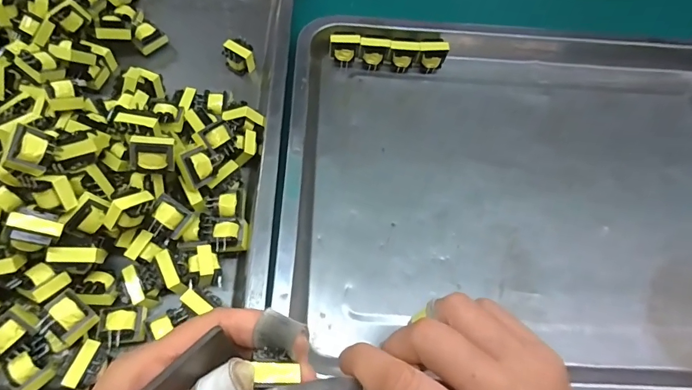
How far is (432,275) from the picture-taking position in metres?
0.28

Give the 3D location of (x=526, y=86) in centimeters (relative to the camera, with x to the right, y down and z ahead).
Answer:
(15.8, -9.5, 36.5)

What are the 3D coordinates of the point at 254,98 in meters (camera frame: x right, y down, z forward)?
(-0.075, -0.079, 0.332)

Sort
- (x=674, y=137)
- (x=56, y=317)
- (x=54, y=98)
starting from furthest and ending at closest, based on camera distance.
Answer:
(x=674, y=137)
(x=54, y=98)
(x=56, y=317)

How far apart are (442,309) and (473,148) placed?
17.3cm

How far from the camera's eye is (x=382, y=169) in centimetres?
31.3

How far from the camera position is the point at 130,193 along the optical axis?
0.783 ft

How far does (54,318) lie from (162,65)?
8.39 inches

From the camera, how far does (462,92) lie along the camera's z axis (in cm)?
35.6

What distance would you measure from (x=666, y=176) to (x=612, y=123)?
0.187 feet

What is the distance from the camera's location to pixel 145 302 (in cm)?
24.2

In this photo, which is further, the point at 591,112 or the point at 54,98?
the point at 591,112

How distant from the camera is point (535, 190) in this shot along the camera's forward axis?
318 millimetres

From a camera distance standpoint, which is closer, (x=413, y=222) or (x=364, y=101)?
(x=413, y=222)

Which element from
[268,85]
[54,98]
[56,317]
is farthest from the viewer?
[268,85]

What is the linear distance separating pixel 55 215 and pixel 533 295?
0.980ft

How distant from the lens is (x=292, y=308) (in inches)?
9.62

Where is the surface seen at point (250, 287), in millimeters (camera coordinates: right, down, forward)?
(-58, 56, 248)

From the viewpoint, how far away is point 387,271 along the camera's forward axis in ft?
0.92

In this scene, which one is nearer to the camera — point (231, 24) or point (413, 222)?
point (413, 222)

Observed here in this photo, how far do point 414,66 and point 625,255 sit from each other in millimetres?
216

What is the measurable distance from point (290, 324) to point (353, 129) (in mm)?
187

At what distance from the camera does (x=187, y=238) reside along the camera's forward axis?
0.26 metres
